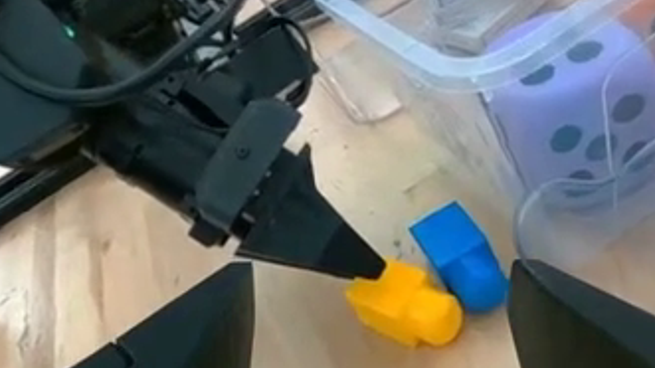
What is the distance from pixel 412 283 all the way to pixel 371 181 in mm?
134

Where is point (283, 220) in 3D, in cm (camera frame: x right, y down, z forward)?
(-2.1, 1.8, 31.3)

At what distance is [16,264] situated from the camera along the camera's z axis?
1.993ft

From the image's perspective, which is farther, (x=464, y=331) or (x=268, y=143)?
(x=464, y=331)

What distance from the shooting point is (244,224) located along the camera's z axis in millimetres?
300

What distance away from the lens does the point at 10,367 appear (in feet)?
1.619

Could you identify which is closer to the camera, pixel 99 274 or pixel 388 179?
pixel 388 179

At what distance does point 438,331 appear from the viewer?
0.326 metres

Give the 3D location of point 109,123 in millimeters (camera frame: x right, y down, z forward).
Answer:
(-104, -29, 304)

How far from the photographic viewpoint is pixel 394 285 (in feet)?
1.116

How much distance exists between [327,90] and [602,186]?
289mm

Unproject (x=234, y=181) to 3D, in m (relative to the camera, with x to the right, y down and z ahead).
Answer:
(-0.037, -0.001, 0.257)

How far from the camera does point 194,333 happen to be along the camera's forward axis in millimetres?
75

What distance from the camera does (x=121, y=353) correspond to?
70 millimetres

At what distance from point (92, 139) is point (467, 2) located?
0.307 metres

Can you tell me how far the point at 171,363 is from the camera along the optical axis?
68mm

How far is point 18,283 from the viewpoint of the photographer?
57.8cm

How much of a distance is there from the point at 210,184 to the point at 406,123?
0.858 ft

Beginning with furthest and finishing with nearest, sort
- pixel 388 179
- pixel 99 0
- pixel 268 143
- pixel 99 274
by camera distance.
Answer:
pixel 99 0
pixel 99 274
pixel 388 179
pixel 268 143

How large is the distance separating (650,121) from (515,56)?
0.410 feet

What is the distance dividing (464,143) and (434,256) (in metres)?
0.062

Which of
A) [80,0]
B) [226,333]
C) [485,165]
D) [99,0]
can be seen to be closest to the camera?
[226,333]

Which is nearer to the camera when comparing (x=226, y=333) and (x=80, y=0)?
(x=226, y=333)
